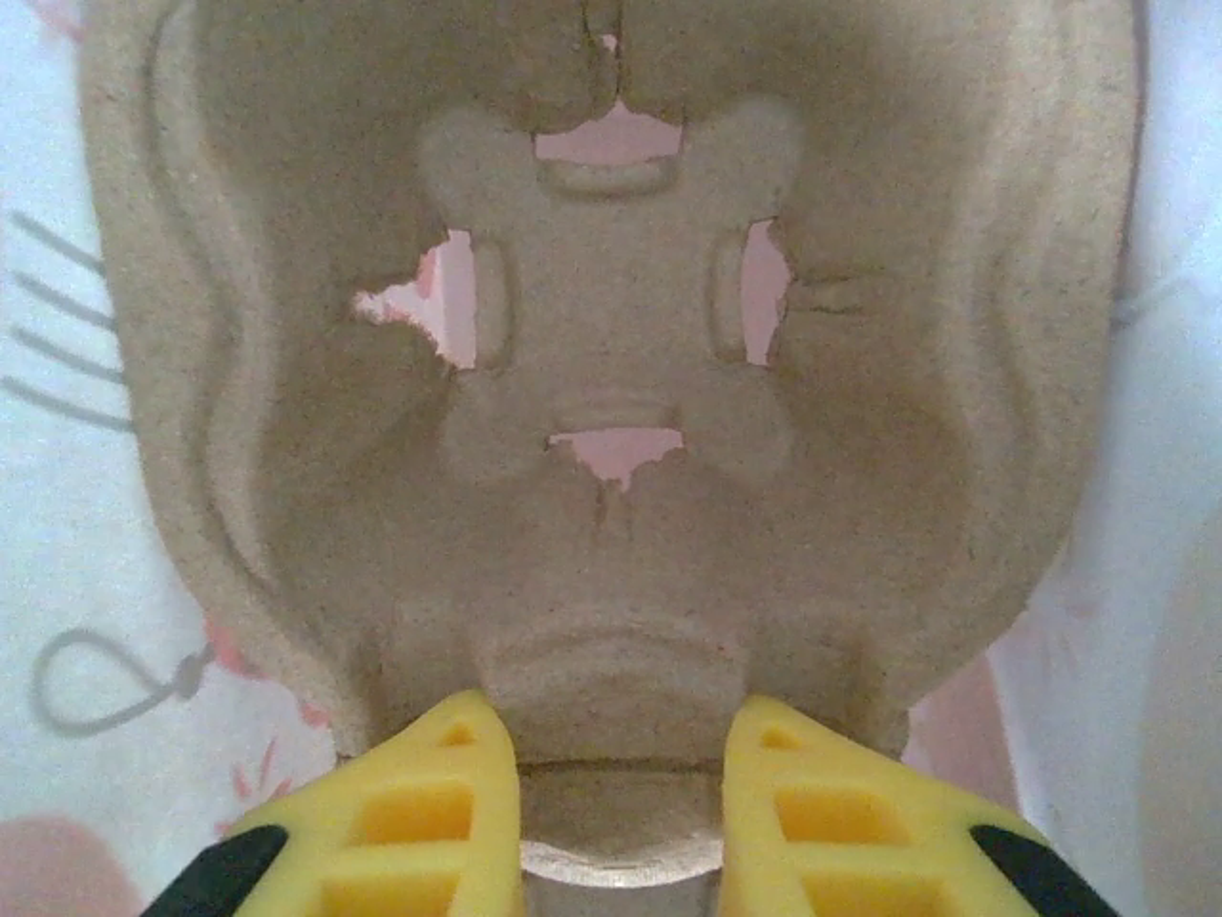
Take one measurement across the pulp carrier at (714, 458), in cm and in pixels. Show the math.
True size ≈ 10.3 cm
Endpoints: (142, 458), (1087, 458)
Apparent size = 1087 − 142 = 945 px
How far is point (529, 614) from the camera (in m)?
0.090
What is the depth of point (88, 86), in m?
0.072
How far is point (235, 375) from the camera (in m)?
0.082
